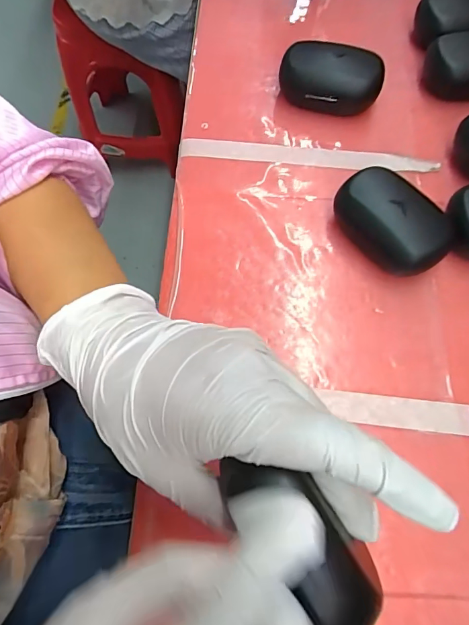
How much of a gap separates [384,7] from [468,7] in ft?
0.29

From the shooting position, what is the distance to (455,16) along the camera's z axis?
355 mm

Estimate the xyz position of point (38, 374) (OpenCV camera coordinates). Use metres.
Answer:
(-0.103, 0.033, 0.215)

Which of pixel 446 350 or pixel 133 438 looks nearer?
pixel 133 438

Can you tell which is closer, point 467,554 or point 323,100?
point 467,554

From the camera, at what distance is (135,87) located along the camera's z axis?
4.598ft

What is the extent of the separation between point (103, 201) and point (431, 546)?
318 mm

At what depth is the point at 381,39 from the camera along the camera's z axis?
1.338 feet

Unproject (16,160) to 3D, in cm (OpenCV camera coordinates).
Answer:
(-12.7, -8.9, 23.8)

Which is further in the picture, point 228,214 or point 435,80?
point 435,80

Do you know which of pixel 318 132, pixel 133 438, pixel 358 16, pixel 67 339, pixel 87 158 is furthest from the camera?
pixel 358 16

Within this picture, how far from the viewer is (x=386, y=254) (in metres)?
0.29

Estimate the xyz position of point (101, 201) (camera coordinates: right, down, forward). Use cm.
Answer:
(-10.2, -8.6, 31.4)

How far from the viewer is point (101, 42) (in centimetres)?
92.6

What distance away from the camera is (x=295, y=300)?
294 millimetres

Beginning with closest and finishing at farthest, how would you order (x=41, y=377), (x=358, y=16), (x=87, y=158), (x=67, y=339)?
(x=67, y=339), (x=41, y=377), (x=87, y=158), (x=358, y=16)

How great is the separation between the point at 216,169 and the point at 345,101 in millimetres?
123

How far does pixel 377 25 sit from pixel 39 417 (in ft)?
1.55

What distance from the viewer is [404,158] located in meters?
0.34

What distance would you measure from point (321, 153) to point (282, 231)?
8.6cm

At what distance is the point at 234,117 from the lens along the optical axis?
366 millimetres

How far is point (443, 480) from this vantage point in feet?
0.81

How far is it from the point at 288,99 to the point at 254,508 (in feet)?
1.11
